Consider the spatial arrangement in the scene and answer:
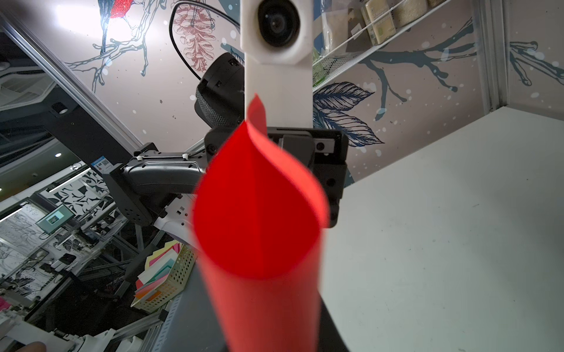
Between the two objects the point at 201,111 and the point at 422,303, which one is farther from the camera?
the point at 422,303

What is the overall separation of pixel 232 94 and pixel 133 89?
588 mm

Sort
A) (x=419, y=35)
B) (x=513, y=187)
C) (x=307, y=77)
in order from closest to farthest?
(x=307, y=77) → (x=513, y=187) → (x=419, y=35)

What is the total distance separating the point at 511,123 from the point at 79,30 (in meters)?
1.144

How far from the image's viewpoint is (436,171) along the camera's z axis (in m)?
0.516

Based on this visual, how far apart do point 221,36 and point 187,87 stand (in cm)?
17.1

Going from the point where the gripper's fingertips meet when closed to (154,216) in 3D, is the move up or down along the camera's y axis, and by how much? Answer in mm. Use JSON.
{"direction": "down", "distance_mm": 24}

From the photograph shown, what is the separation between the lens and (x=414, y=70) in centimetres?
57.1

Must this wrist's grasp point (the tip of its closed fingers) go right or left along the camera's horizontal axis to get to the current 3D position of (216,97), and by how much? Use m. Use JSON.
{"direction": "left", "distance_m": 0.069}

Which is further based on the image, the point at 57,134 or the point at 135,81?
the point at 57,134

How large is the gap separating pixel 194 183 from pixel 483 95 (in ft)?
2.712

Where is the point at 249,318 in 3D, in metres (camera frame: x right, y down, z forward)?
(-0.015, 0.060, 0.088)

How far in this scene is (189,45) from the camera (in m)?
0.551

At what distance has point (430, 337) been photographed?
1.010 ft

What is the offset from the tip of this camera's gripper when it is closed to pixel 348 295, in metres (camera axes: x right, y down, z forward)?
(0.139, 0.191, 0.325)

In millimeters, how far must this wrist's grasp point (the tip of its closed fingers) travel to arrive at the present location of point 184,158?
271

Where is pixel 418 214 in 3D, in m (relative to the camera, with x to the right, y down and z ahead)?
(0.314, 0.089, 0.461)

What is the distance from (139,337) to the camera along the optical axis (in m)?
0.711

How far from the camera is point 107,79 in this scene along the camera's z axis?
58.5 cm

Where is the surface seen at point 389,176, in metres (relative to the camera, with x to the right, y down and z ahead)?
(0.320, 0.007, 0.599)

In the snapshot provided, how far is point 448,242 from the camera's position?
0.386 meters

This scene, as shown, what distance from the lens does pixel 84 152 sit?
696 mm

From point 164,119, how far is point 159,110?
0.098 ft

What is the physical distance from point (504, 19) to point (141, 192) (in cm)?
89.1

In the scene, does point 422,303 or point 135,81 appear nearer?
point 422,303

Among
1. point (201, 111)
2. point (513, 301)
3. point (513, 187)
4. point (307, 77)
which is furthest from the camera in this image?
point (513, 187)

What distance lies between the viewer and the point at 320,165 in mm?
159
